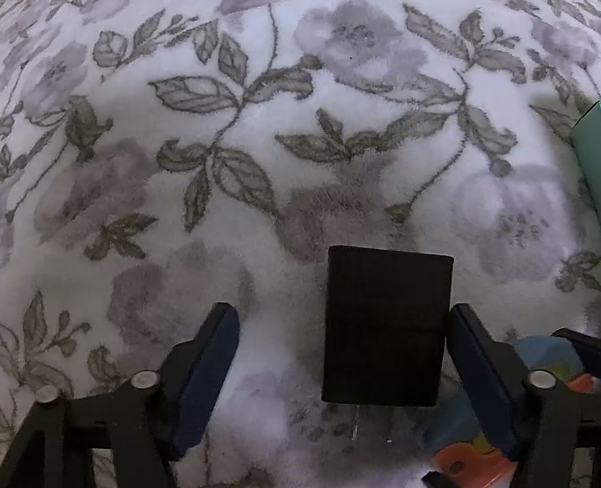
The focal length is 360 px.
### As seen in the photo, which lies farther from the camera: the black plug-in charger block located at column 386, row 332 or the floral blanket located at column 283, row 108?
the floral blanket

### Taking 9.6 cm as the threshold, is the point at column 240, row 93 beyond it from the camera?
yes

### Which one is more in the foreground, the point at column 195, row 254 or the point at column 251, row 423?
the point at column 251, row 423

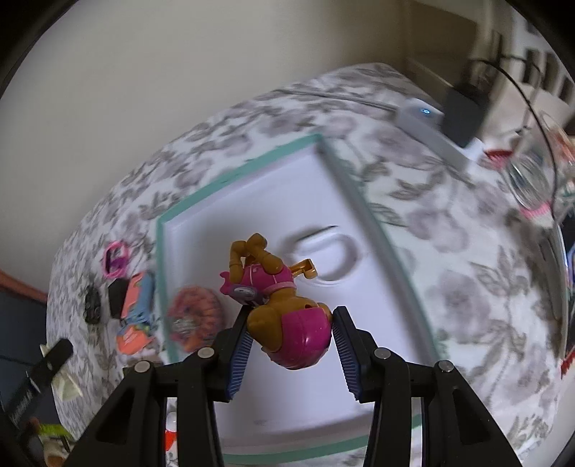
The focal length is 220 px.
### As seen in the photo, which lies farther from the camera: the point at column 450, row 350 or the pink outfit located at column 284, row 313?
the point at column 450, row 350

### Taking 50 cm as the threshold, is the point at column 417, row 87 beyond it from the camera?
no

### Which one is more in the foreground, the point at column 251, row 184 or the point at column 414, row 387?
the point at column 414, row 387

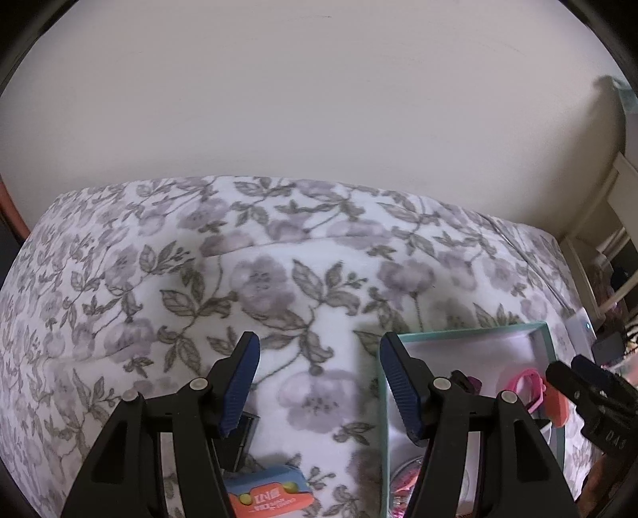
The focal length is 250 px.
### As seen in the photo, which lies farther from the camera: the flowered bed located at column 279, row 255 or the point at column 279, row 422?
the flowered bed located at column 279, row 255

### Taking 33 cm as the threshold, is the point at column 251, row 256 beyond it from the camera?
no

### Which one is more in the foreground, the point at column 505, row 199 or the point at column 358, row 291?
the point at column 358, row 291

